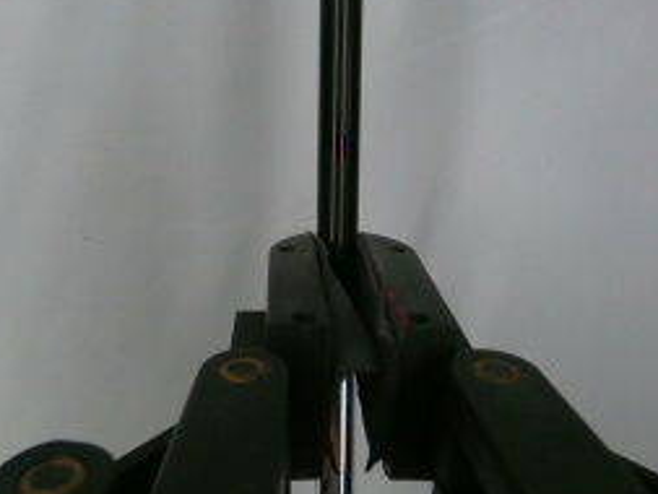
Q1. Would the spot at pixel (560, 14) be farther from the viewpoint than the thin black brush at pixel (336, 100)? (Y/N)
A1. Y

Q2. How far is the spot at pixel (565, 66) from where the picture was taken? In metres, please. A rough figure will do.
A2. 0.15 metres

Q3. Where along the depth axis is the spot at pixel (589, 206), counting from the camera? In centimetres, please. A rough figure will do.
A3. 16 centimetres

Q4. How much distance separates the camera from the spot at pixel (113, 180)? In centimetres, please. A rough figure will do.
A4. 16 centimetres

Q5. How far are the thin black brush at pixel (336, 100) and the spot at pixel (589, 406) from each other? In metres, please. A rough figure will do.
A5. 0.12 metres

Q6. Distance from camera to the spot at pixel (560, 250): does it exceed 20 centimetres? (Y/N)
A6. N

